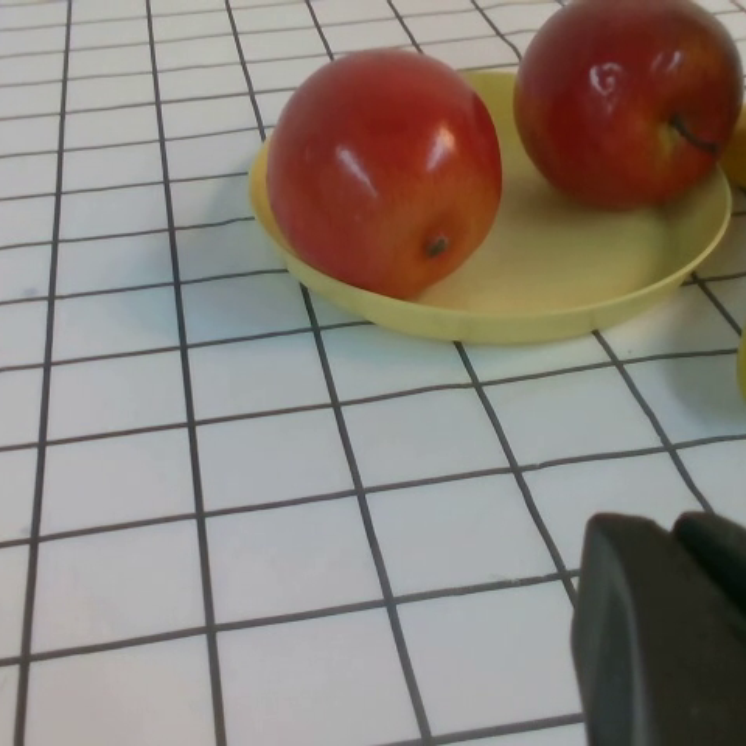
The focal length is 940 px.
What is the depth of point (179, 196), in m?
0.394
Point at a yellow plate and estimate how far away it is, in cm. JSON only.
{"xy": [561, 271], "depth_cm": 34.1}
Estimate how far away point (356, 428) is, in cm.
29.0
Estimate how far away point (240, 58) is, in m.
0.491
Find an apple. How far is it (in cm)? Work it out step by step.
Location: (383, 148)
Edge pixels: (350, 285), (419, 54)
Apparent size = √((419 - 350)² + (285 - 54)²) = 241 px
Physical size ≈ 7.5 cm
Distance = focal length × physical size / apparent size = 940 × 7.5 / 241 = 29.3 cm
